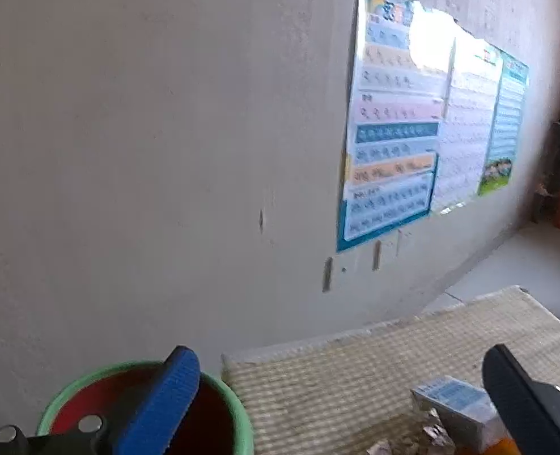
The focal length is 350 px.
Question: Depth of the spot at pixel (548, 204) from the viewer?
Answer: 74.2 in

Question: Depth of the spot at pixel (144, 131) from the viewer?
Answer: 17.2 in

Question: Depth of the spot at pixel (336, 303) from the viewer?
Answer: 33.5 in

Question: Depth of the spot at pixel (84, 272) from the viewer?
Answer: 17.6 in

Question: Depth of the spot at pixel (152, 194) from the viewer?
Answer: 18.8 in

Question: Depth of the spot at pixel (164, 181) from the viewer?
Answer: 19.0 in

